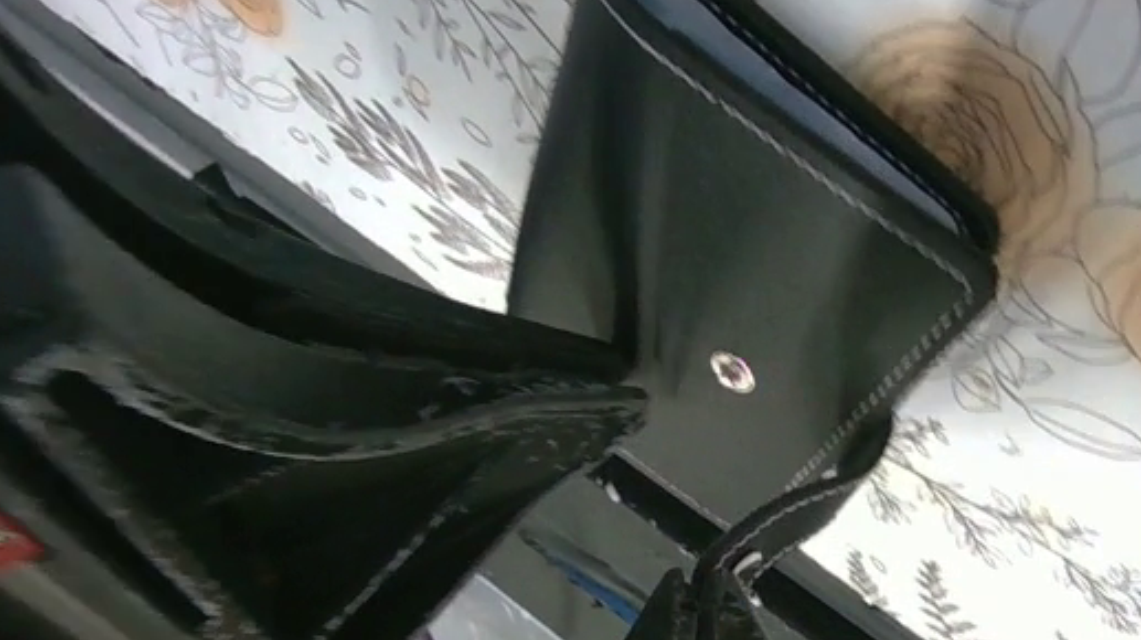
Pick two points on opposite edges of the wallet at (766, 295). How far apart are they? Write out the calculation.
Physical size ≈ 7.3 cm
Edge pixels: (552, 105), (890, 405)
Size in the image = √((890 − 552)² + (405 − 105)²) = 452 px
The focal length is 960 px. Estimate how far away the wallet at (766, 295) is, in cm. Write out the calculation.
Depth = focal length × physical size / size in the image = 960 × 7.3 / 452 = 15.5 cm
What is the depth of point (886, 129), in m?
0.136
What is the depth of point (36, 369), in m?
0.078
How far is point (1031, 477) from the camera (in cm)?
16.8
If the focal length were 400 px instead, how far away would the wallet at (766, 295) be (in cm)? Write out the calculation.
Depth = focal length × physical size / size in the image = 400 × 7.3 / 452 = 6.5 cm
